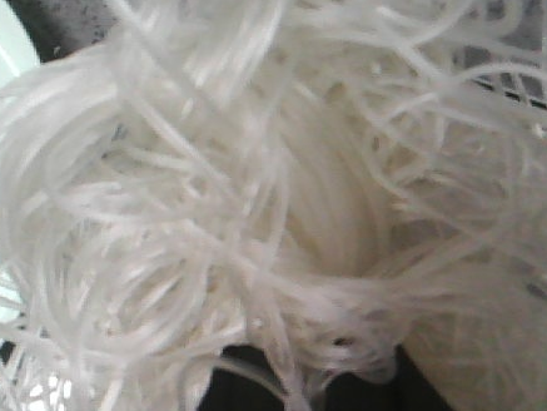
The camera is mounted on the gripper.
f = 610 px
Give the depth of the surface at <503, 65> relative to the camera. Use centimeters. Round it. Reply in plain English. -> Relative to the camera, the surface at <503, 65> sits at a depth of 20 centimeters.
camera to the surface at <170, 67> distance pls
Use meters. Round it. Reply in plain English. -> The surface at <170, 67> sits 0.12 meters from the camera.
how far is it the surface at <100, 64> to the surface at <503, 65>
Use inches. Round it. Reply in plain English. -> The Euclidean distance from the surface at <100, 64> to the surface at <503, 65> measures 5 inches.
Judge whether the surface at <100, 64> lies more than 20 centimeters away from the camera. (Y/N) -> N.
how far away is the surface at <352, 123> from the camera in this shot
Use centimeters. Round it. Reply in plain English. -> Seen from the camera, the surface at <352, 123> lies at a depth of 12 centimeters.
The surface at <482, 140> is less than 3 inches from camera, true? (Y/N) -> N.
